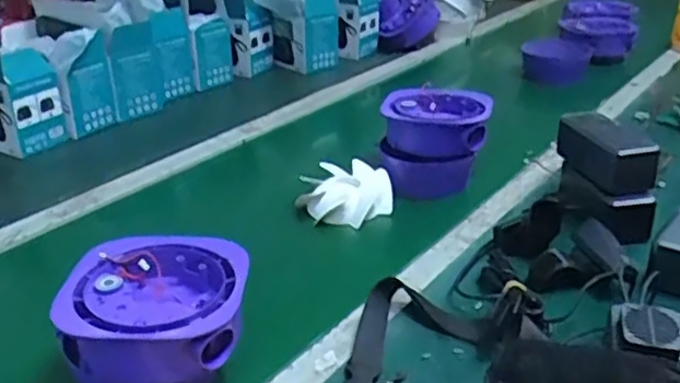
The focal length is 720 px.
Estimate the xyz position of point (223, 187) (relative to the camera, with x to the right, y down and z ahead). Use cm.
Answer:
(-20.5, -0.7, 126.0)

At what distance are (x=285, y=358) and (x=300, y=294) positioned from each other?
4.65 inches

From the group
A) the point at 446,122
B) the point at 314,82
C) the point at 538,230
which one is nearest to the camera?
the point at 538,230

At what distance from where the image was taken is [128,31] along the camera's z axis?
1141mm

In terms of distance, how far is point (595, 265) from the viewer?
679 millimetres

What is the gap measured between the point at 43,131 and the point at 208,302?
0.638 m

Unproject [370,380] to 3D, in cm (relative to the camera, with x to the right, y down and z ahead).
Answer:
(2.4, 15.2, 57.7)

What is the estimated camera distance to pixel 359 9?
1.424 m

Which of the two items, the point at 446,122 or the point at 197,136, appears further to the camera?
the point at 197,136

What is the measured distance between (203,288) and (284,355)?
0.732 m

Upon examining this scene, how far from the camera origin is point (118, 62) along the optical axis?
114.5 cm

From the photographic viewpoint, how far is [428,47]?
160.5cm

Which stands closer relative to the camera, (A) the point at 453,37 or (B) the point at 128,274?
(B) the point at 128,274

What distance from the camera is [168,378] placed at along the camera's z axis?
0.572m

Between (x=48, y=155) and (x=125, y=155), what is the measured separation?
0.418 ft

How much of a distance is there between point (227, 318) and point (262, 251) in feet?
2.471

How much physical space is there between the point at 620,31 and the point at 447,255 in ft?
3.498

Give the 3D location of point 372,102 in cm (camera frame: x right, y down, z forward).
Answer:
(6.4, -17.6, 141.2)

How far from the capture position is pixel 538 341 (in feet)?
1.811

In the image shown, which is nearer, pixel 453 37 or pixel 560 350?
pixel 560 350

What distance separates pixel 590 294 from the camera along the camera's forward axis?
2.193 feet

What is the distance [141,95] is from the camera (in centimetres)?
119.1

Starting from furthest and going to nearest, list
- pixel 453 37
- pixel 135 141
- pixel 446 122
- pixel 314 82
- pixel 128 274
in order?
pixel 453 37 → pixel 314 82 → pixel 135 141 → pixel 446 122 → pixel 128 274
